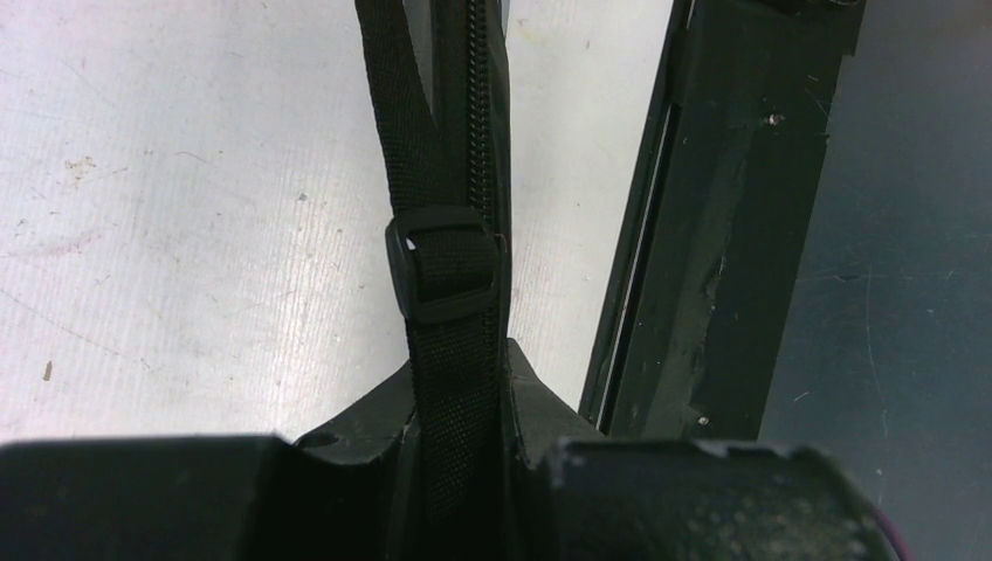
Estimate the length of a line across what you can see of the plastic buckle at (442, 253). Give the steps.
Actual size ≈ 1.9 cm
Opposite edges: (433, 206), (456, 318)
Size in the image = √((456 - 433)² + (318 - 206)²) = 114 px
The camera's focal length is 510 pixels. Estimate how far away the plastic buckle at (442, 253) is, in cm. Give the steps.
Distance from the camera = focal length · actual size / size in the image = 510 · 1.9 / 114 = 8.5 cm
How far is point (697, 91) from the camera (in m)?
0.382
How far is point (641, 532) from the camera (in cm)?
3.0
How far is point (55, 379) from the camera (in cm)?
30.6
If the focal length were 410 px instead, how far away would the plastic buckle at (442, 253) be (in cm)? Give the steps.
Distance from the camera = focal length · actual size / size in the image = 410 · 1.9 / 114 = 6.8 cm
